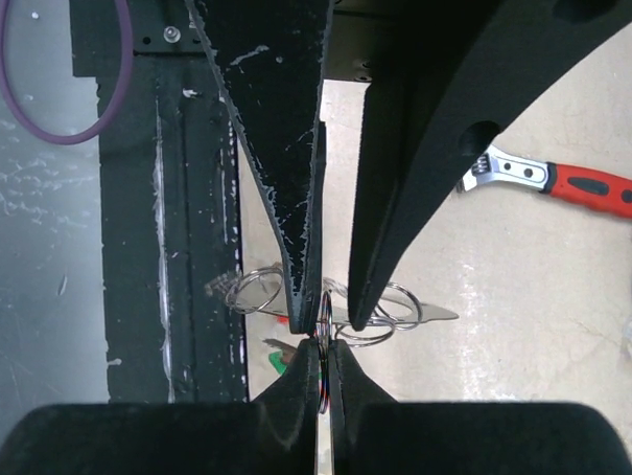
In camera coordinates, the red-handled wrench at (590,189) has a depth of 39.7 centimeters.
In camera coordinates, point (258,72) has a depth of 7.3 centimeters.
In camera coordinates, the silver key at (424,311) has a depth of 39.9 centimeters.
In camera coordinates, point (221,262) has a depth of 38.8 centimeters.
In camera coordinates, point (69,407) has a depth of 3.4 centimeters.
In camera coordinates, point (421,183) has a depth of 9.6 centimeters.
